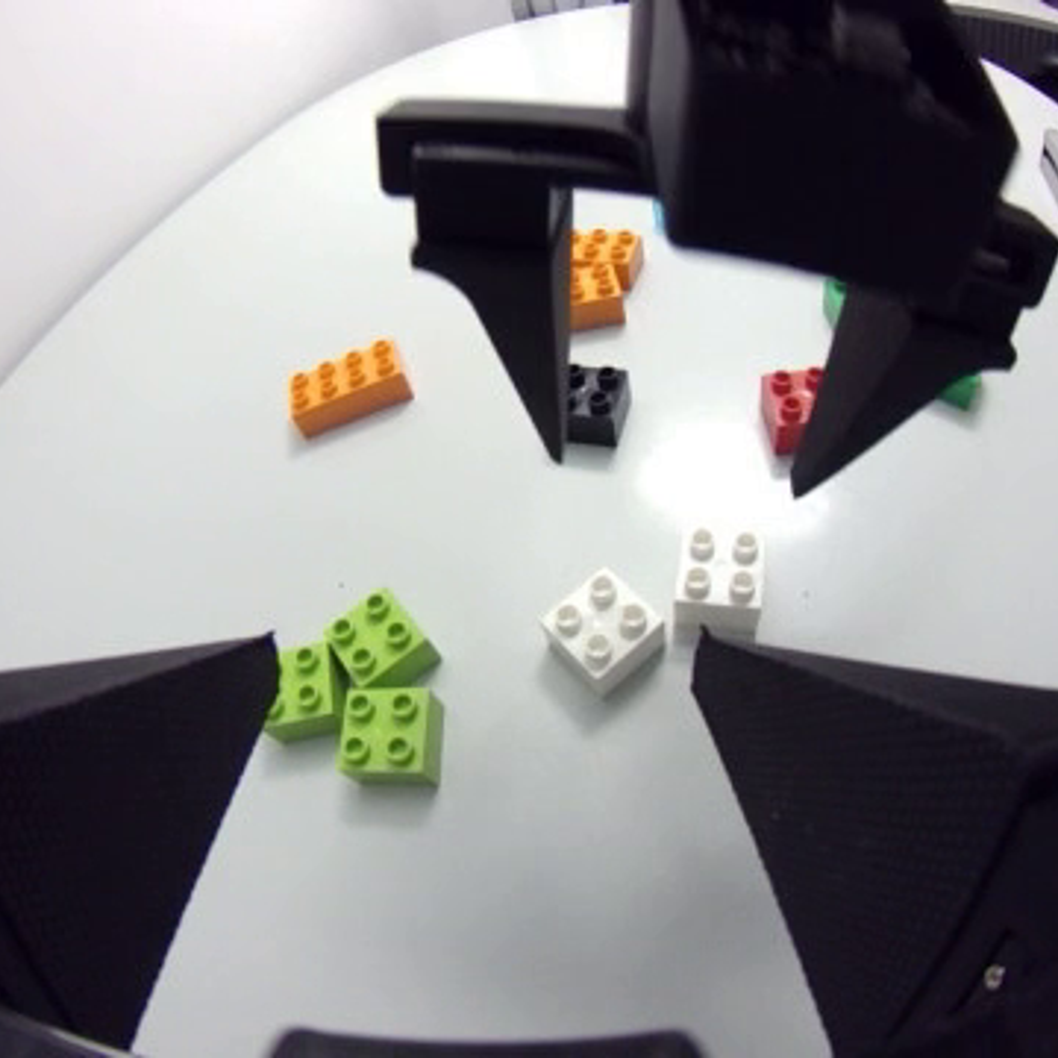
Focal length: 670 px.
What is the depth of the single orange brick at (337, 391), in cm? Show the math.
Physical size ≈ 6.5 cm
Edges: (290, 411), (404, 365)
Apparent size = √((404 − 290)² + (411 − 365)²) = 123 px
Distance from the camera = focal length × physical size / apparent size = 670 × 6.5 / 123 = 35.4 cm
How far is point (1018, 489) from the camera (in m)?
0.22
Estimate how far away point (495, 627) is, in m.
0.25
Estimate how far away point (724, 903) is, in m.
0.17
